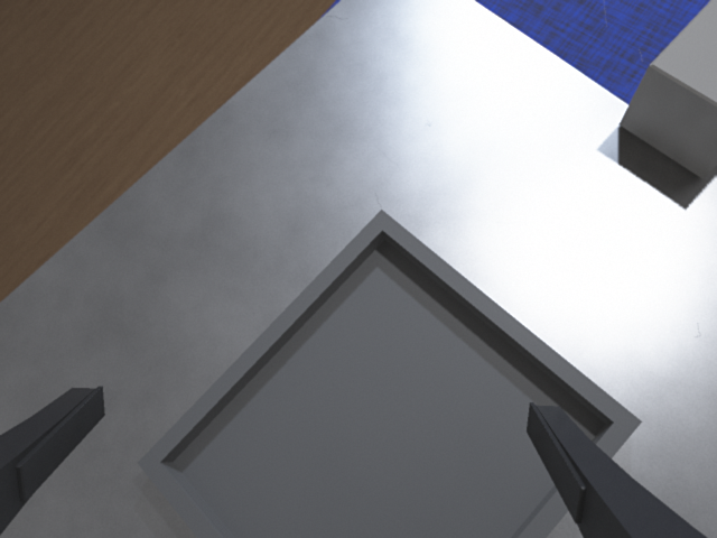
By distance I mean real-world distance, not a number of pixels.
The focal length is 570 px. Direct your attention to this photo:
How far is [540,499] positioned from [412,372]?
0.075m

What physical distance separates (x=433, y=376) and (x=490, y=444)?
0.038 m

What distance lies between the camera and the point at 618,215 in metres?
0.274

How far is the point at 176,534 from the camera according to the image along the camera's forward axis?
0.260 meters

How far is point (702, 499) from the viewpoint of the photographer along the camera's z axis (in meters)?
0.233

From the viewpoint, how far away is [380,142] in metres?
0.306

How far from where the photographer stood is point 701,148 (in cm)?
25.8

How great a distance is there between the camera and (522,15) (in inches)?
12.52

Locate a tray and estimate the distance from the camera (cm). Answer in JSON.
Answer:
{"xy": [381, 411], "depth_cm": 26.0}

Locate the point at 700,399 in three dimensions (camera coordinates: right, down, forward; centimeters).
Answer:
(14.8, 5.6, 24.4)

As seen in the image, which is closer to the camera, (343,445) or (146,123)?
(343,445)

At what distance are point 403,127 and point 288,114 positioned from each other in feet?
0.219

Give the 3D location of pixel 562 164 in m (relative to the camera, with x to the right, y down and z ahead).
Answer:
(0.104, -0.053, 0.287)

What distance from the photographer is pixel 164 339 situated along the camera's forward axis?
0.952 ft

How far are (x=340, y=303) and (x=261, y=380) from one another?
0.174 feet

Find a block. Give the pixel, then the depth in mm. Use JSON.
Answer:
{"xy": [681, 98], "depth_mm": 245}

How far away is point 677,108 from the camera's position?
251mm

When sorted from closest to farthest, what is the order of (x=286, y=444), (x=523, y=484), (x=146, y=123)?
(x=523, y=484) → (x=286, y=444) → (x=146, y=123)
